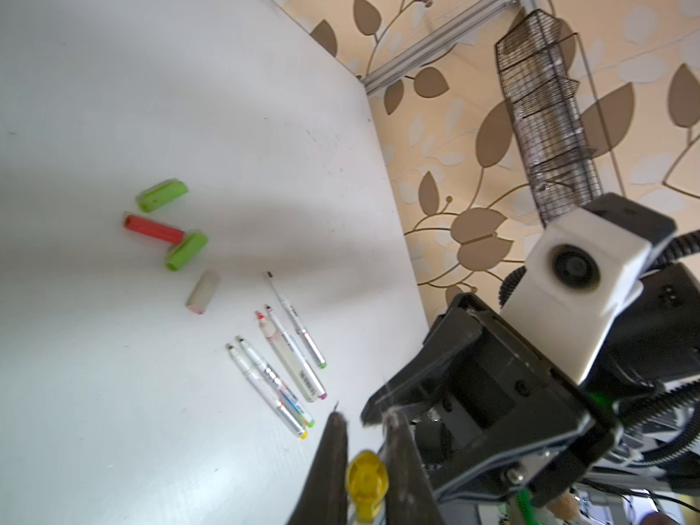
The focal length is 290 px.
Query: is the surface at (x=396, y=276) nearer to camera compared to the pale stubby tube at pixel (x=202, y=291)
a. No
b. Yes
Result: a
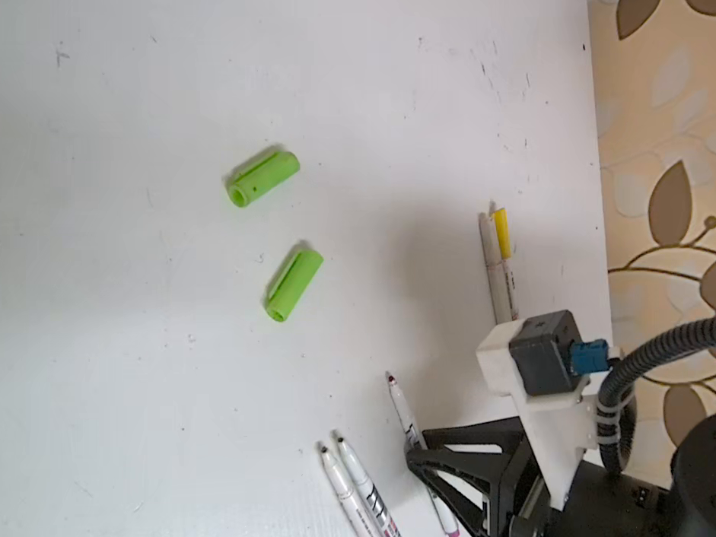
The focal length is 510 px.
Query: is the surface at (x=437, y=386) nearer to camera compared to the surface at (x=177, y=213)
a. No
b. Yes
Result: a
